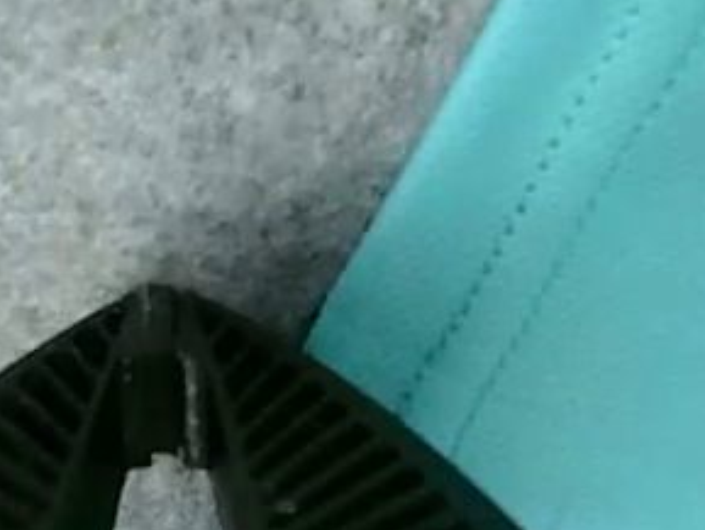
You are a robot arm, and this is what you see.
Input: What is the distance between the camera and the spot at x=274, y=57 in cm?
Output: It's 10.7 cm away.
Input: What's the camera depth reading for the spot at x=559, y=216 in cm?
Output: Roughly 11.7 cm.
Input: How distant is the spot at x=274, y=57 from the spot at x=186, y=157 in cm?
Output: Straight line: 1.4 cm.
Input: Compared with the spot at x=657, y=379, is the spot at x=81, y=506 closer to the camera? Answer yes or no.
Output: Yes.
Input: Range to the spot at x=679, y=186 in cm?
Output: Roughly 11.8 cm from the viewpoint.
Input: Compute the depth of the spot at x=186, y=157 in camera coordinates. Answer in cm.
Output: It's about 11.1 cm away.
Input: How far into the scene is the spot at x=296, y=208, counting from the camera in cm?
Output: Its depth is about 11.5 cm.
